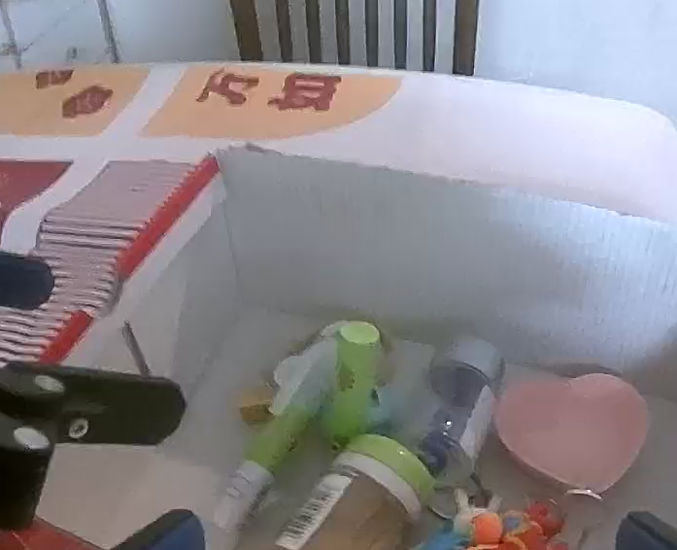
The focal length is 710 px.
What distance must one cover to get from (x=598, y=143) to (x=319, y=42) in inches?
34.65

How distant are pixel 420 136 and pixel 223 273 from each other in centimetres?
23.8

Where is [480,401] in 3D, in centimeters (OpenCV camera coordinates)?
(6.7, 6.0, 33.4)

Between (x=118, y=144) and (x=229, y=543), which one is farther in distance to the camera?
(x=118, y=144)

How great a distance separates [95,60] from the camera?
1.395 meters

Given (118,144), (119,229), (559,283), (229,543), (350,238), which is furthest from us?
(118,144)

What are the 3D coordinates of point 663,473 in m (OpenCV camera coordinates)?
(0.160, 0.097, 0.323)

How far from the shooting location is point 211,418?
376 millimetres

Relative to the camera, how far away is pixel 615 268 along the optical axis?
0.323 meters

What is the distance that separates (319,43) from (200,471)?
1115 mm

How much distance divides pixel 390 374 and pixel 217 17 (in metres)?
1.170

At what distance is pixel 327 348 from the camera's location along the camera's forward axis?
0.358m

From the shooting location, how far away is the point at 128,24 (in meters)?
1.421

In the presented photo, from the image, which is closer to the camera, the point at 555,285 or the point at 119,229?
the point at 555,285

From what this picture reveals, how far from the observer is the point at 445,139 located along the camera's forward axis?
568mm

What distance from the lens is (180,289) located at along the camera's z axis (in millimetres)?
361

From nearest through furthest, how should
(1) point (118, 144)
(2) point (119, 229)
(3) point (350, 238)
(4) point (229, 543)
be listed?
(4) point (229, 543) < (3) point (350, 238) < (2) point (119, 229) < (1) point (118, 144)

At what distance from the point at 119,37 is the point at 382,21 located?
1.863 ft

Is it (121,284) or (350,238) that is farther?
(350,238)

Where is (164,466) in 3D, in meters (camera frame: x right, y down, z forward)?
(-0.090, 0.096, 0.355)

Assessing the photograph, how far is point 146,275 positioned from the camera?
0.331m

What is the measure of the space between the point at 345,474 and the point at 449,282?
12.2 cm

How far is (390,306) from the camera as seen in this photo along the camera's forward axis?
395mm
